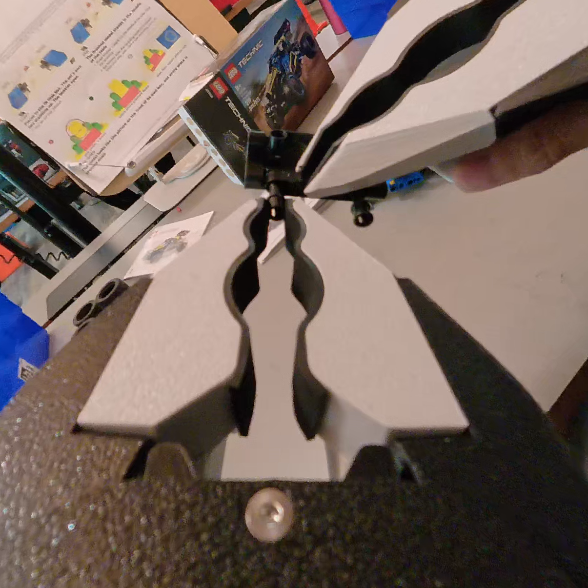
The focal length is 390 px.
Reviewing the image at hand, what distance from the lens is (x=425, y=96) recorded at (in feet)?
0.385

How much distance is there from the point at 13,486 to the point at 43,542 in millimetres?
13

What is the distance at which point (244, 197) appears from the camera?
20.90 inches

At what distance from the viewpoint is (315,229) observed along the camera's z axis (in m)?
0.115

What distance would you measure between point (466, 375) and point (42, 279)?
344.9 centimetres

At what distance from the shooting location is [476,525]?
0.180 ft

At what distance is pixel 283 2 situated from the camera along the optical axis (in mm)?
515

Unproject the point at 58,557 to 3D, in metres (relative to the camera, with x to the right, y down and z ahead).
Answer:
(-0.028, 0.030, 0.049)

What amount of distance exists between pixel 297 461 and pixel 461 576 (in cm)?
23.0

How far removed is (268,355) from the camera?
0.335m

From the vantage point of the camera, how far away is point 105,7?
0.521 meters

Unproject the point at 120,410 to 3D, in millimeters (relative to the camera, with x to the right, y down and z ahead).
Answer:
(-30, 19, 68)

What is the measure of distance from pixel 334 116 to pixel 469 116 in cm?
4.4

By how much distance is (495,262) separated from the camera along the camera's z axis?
0.277 metres

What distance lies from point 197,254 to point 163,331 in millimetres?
28

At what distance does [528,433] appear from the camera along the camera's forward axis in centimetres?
6.9

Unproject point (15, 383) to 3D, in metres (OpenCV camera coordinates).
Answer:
(-0.311, 0.094, 0.437)
